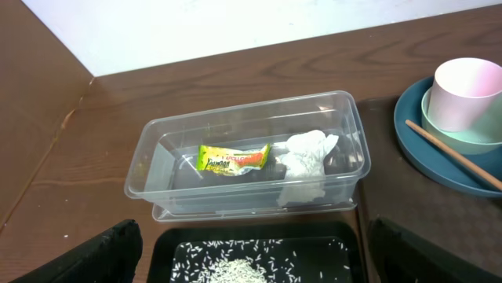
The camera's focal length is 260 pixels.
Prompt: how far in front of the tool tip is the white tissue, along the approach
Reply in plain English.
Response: Estimated 0.281 metres.

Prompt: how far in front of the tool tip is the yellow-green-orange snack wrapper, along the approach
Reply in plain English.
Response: Estimated 0.295 metres.

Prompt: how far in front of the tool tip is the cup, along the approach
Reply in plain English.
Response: Estimated 0.267 metres.

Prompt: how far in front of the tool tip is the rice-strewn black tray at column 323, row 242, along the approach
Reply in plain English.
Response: Estimated 0.176 metres.

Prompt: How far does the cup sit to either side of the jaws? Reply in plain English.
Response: Best guess: 0.289 metres to the right.

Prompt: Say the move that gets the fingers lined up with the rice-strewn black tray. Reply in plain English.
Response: Slide 0.096 metres to the right and 0.198 metres down.

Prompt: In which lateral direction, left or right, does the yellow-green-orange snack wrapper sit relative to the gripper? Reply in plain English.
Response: Left, no doubt.

